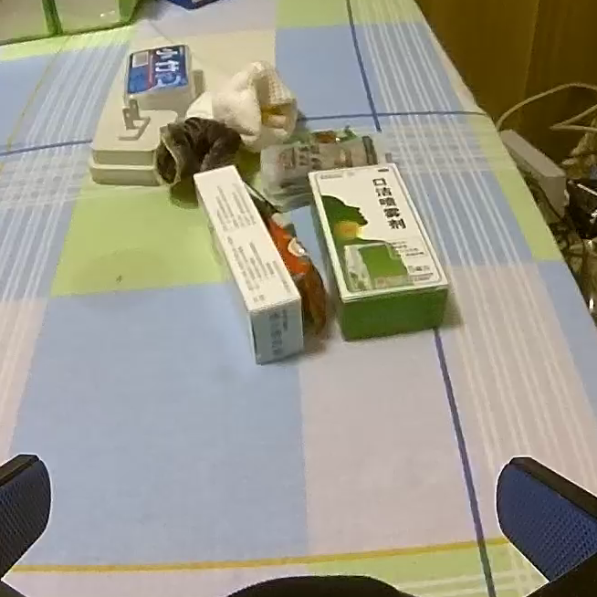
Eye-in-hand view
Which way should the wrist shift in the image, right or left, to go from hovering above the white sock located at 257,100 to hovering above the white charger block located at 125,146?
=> left
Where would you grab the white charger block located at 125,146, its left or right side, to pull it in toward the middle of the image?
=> right
